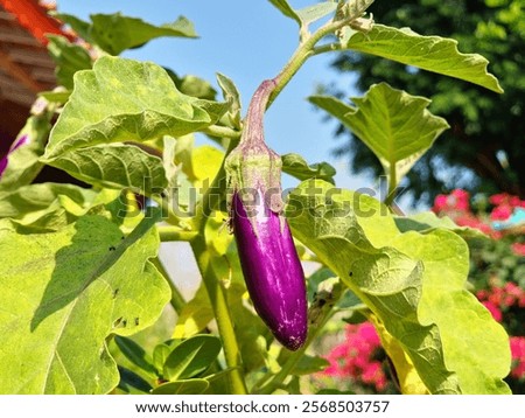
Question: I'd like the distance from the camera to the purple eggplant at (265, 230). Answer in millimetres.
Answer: 550

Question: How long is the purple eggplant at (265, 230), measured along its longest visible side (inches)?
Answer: 4.8

